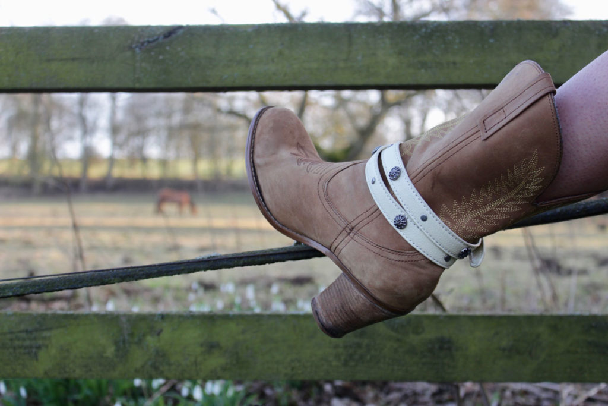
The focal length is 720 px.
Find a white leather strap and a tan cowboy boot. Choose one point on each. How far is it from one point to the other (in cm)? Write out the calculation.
White leather strap: at (415, 212), depth ≈ 69.5 cm
Tan cowboy boot: at (407, 197), depth ≈ 69.6 cm
Offset in the image plane ≈ 1.7 cm
Depth offset = 69.6 - 69.5 = 0.1 cm
Total distance = √(offset in the image plane² + depth offset²) = √(1.7² + 0.1²) = 1.7 cm
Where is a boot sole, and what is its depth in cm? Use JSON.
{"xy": [317, 245], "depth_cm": 76.3}
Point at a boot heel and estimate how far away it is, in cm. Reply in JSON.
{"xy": [345, 308], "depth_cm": 72.6}
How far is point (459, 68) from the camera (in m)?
0.88
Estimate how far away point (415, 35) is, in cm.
88.7
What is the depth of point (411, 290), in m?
0.71
